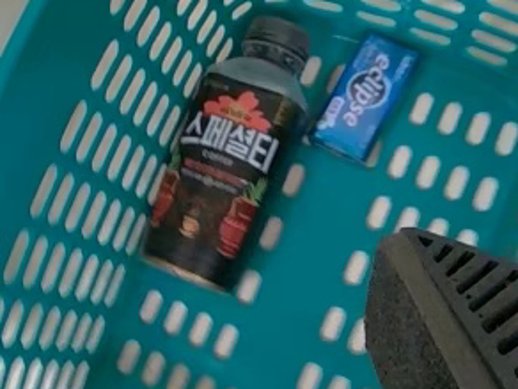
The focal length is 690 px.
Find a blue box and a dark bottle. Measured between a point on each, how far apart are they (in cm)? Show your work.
Blue box: pixel (369, 87), depth ≈ 42.9 cm
Dark bottle: pixel (247, 109), depth ≈ 39.6 cm
Gap in the image plane ≈ 8.2 cm
Depth gap = 42.9 − 39.6 = 3.3 cm
Total distance = √(gap in the image plane² + depth gap²) = √(8.2² + 3.3²) = 8.8 cm
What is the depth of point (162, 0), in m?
0.364
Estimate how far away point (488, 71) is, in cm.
42.3
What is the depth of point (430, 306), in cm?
9.6
